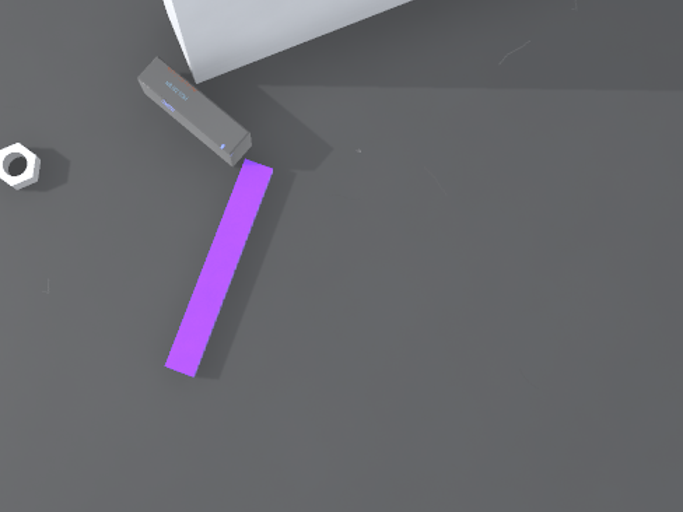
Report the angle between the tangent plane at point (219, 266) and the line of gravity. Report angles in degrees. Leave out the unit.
90
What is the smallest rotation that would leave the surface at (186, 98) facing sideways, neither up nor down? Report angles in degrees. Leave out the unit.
90
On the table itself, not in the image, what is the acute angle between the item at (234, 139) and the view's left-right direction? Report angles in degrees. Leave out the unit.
40
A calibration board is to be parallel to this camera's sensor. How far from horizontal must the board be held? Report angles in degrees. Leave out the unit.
8
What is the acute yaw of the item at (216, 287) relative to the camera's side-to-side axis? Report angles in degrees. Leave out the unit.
70
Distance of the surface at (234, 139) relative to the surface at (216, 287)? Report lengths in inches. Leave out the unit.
2.8
